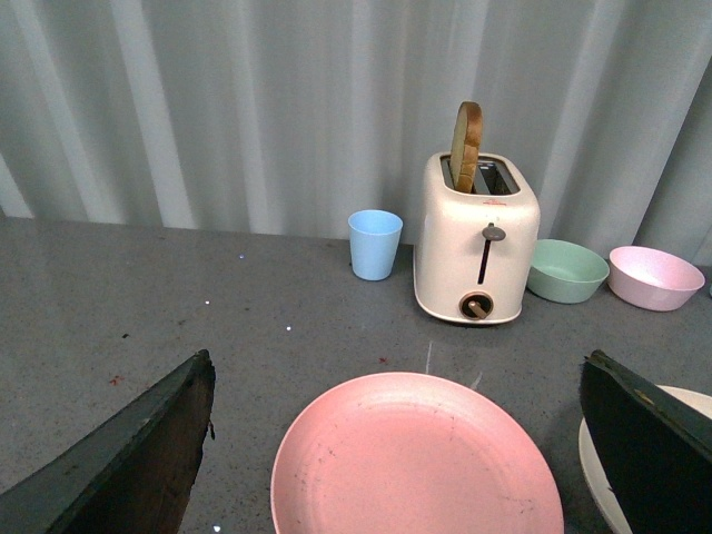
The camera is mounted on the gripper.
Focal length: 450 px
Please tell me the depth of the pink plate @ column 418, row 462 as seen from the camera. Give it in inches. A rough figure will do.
Roughly 16 in.

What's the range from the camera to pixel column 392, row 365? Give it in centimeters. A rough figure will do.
Depth: 51 cm.

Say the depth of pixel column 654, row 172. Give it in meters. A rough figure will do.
Its depth is about 0.63 m.

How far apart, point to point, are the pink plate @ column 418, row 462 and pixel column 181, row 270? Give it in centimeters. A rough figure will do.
I'd say 45 cm.

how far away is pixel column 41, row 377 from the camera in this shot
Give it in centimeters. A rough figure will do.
Looks like 47 cm.

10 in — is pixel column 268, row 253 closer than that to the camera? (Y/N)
N

